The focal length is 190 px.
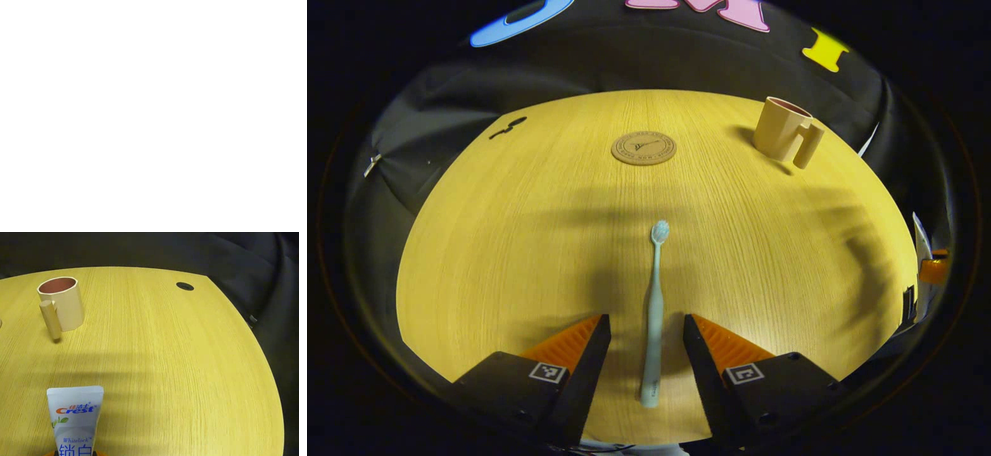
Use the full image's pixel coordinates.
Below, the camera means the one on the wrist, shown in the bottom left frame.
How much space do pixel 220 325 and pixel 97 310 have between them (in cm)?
30.2

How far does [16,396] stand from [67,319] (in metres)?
0.190

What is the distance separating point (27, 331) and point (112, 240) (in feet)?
1.401

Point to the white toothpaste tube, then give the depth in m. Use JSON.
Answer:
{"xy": [75, 430], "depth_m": 0.109}

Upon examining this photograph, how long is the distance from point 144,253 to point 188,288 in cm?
19.9

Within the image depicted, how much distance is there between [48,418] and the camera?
21.0 cm

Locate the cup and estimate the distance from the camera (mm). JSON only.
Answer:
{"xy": [63, 303], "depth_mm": 294}

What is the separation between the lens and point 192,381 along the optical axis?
1.000ft

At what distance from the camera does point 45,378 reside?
258mm

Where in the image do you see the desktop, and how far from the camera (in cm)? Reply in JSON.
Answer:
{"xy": [175, 391], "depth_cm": 28.4}

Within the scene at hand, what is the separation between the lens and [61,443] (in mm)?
100

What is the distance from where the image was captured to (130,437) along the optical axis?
0.713ft

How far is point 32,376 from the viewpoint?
0.255 m

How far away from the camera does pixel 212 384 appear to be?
12.14 inches

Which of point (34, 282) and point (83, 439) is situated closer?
point (83, 439)

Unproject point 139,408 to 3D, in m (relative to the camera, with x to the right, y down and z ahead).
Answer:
(-0.010, 0.104, 0.251)

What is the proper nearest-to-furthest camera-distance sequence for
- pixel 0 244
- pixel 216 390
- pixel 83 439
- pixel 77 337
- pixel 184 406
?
pixel 83 439 < pixel 184 406 < pixel 216 390 < pixel 77 337 < pixel 0 244

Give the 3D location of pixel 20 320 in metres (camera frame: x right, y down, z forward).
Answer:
(-0.302, -0.079, 0.360)

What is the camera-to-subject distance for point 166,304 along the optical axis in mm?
462

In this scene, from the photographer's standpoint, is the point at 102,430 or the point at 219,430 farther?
the point at 219,430
